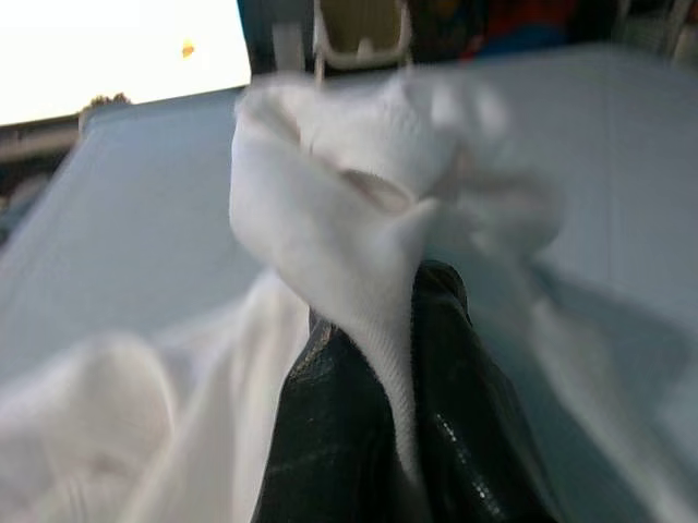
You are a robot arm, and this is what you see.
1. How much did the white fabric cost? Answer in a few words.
Can't tell from the photo.
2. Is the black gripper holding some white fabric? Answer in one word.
Yes
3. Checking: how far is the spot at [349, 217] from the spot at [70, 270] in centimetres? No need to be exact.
approx. 29 centimeters
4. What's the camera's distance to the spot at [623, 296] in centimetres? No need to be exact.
approx. 24 centimeters
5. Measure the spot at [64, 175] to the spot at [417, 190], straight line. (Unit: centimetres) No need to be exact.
approx. 46 centimeters
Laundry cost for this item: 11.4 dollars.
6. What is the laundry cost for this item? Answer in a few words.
11.4 dollars
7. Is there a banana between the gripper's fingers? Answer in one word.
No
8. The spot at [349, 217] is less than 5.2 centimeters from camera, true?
no
